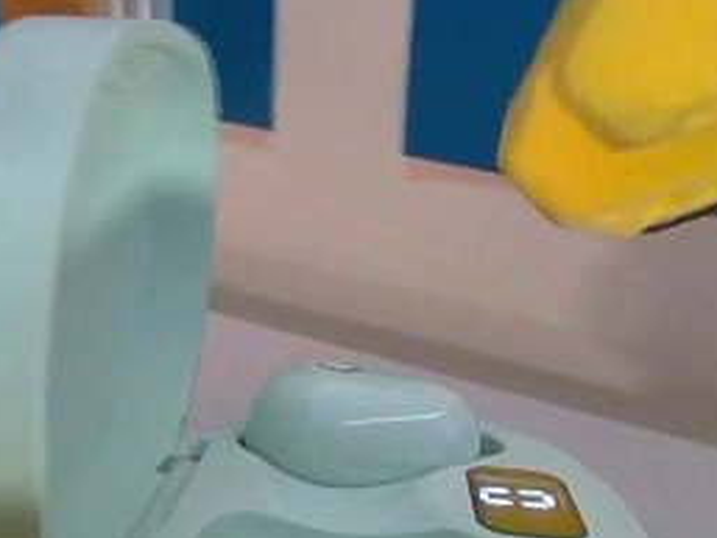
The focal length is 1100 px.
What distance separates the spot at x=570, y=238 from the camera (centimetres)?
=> approximately 77 centimetres
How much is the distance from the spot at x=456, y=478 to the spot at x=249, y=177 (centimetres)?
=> approximately 80 centimetres
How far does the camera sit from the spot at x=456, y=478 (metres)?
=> approximately 0.09 metres
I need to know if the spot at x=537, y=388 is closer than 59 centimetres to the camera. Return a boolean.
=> false
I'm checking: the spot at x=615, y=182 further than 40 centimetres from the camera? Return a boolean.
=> false
